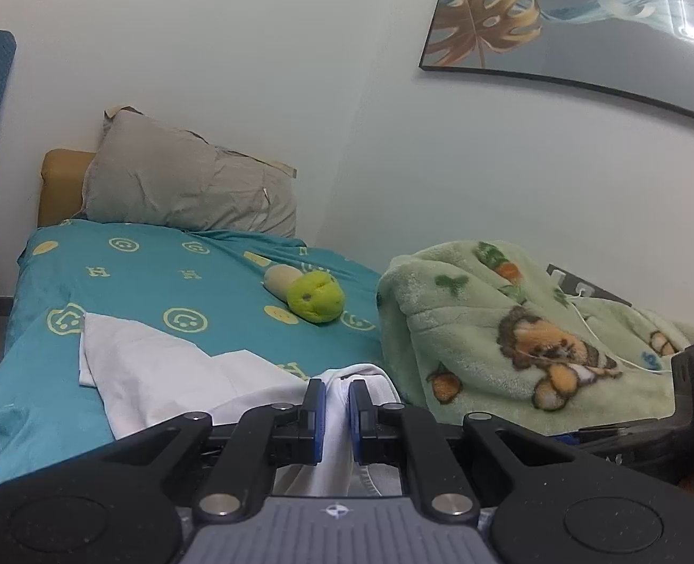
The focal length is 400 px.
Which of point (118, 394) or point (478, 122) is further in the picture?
point (478, 122)

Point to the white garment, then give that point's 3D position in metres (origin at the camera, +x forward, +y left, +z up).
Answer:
(164, 375), at (0.348, 0.178, -0.091)

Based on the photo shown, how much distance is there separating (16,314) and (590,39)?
1456mm

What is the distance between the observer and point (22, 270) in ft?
2.026

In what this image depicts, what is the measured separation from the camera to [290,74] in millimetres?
1284

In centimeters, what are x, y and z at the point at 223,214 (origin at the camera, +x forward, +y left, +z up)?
(109.5, 35.5, 19.7)

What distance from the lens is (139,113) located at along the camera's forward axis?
97.8cm

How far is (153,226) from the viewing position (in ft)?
3.266

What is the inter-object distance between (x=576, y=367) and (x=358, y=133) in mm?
1300

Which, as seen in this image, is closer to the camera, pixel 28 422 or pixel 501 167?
pixel 28 422

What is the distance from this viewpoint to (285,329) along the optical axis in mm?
702

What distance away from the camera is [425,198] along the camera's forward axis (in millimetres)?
1272

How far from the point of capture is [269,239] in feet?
3.818

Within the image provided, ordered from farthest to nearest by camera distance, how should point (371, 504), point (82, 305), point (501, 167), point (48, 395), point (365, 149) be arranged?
point (365, 149)
point (501, 167)
point (82, 305)
point (48, 395)
point (371, 504)

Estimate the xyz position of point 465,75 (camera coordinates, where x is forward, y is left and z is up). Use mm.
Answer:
(1148, -396, 687)

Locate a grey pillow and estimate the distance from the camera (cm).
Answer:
(185, 184), 101.8 cm

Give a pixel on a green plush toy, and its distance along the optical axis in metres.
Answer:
(315, 298), 0.789 metres

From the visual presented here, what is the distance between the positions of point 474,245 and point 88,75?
1151mm

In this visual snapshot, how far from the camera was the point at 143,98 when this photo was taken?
3.325 ft

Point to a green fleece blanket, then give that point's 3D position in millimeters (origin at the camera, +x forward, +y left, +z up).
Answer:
(520, 328), at (494, -233, -61)

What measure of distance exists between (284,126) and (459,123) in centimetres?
62.1
